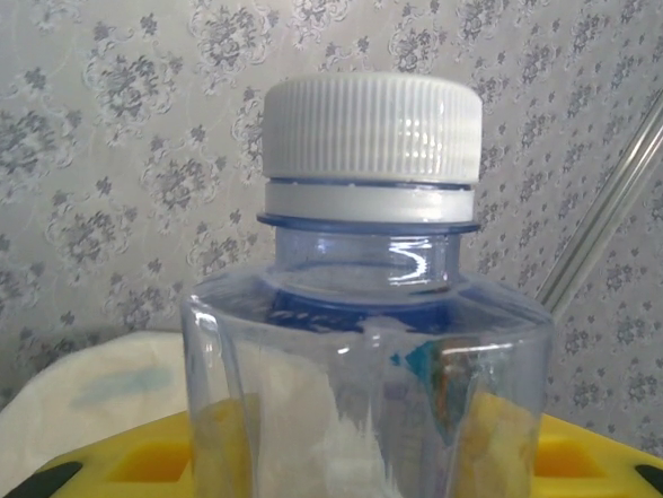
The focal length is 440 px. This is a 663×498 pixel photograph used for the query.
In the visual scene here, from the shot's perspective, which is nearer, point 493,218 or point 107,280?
point 107,280

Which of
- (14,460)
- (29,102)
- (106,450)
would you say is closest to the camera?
(106,450)

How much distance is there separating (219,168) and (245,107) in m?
0.059

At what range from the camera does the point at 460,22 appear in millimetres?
450

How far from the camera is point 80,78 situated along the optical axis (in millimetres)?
326

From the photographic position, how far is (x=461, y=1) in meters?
0.441

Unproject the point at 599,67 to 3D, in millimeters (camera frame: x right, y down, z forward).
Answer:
(360, -244, 578)

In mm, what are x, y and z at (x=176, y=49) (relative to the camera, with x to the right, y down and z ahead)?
(-120, -154, 346)

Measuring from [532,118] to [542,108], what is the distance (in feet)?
0.062

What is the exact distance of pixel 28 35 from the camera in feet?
0.992

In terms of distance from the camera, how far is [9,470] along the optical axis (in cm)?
27.0

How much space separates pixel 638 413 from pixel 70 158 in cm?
79.8

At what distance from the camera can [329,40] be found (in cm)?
39.7

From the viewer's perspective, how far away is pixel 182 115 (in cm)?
36.9

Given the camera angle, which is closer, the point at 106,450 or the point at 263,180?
the point at 106,450

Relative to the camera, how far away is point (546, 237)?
0.705 metres

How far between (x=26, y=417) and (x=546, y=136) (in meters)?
0.632

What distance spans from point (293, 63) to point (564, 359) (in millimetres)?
667

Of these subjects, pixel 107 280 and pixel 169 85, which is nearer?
pixel 169 85

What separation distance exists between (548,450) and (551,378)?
80.1cm

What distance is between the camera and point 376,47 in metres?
0.422

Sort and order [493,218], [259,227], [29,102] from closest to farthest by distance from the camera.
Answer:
[29,102] → [259,227] → [493,218]

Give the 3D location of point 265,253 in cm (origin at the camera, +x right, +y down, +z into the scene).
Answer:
(-6.9, 0.5, 46.8)
